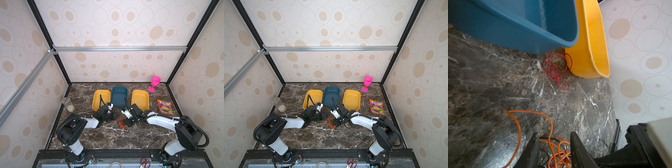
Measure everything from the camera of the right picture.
- Image-frame vertical shift to point the jaws at the yellow tray at [595, 43]: up
- the blue tray at [523, 21] left/right of gripper: left
- lateral move to align with the yellow tray at [595, 43] (inches): right by 5.7
- Up or down in image to aim the gripper at the blue tray at [523, 21]: up
- fingertip plane to the blue tray at [523, 21] (inches): 0.8
- depth of the yellow tray at [595, 43] (inches): 12.6
